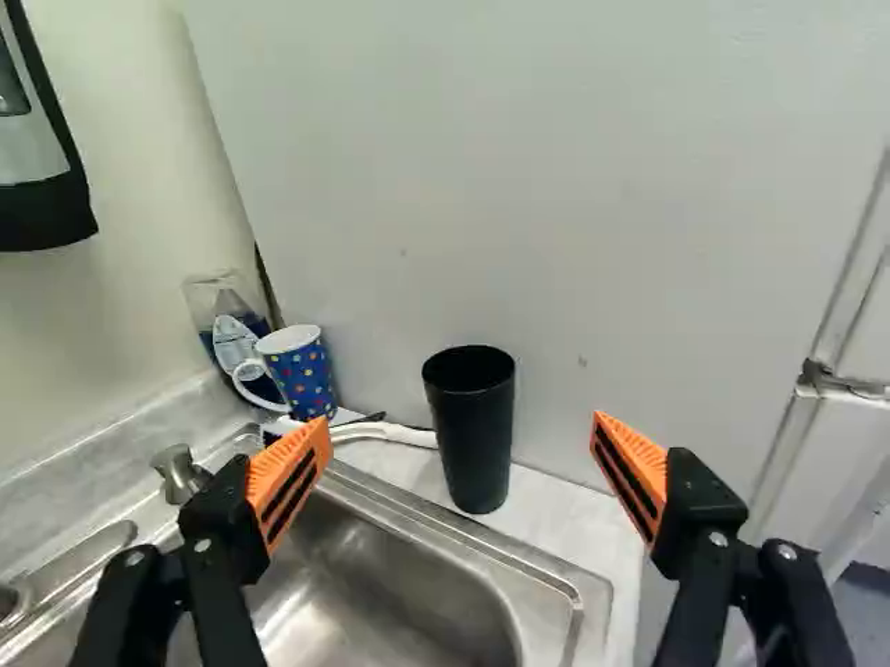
- object length the cup: 18.7 centimeters.
- required jaw opening for the cup: 7.6 centimeters.
- measured depth of the pale counter: 34.8 centimeters.
- farther of the cup and the flat grey panel: The cup.
